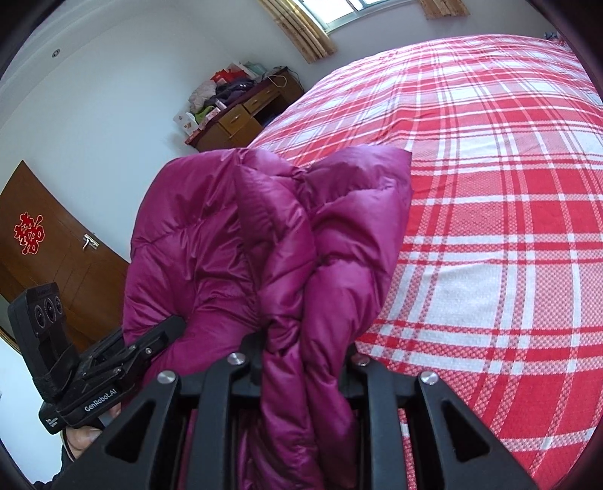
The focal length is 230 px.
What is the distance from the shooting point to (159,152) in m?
1.723

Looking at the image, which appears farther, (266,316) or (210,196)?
(210,196)

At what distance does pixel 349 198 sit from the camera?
4.47 inches

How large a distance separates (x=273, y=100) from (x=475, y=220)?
232.4 centimetres

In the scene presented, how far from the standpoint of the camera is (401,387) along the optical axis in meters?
0.069

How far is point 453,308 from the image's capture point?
12.2cm

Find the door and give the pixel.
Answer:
(56, 259)

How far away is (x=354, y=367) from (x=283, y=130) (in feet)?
2.479

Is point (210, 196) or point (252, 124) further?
point (252, 124)

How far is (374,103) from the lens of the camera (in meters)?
0.415

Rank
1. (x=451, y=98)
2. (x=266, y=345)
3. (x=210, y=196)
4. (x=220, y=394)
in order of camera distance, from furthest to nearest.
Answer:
(x=451, y=98) → (x=210, y=196) → (x=266, y=345) → (x=220, y=394)

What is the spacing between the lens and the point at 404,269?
6.44 inches

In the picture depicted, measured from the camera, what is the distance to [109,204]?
1.539 meters

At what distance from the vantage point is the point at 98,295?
4.762 ft

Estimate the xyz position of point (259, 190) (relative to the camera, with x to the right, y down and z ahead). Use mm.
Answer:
(-18, -36, 121)

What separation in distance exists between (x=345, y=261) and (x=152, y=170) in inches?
87.49

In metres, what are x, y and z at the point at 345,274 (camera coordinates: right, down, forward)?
(0.022, 0.007, 0.098)

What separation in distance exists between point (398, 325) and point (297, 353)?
89 mm
